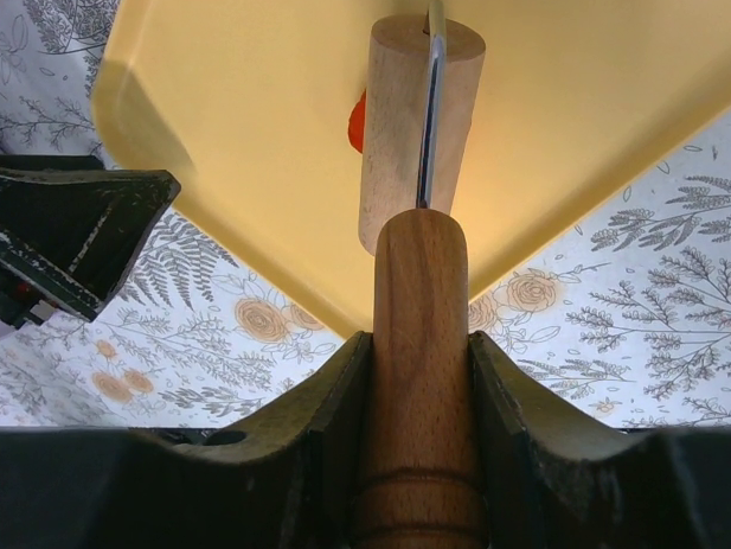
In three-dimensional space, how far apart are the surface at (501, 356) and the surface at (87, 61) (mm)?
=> 282
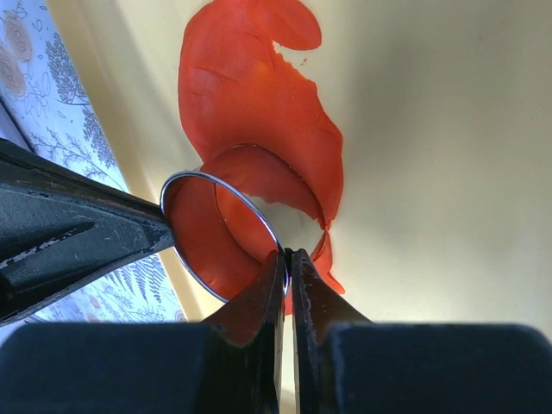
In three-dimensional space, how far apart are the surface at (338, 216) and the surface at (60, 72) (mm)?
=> 198
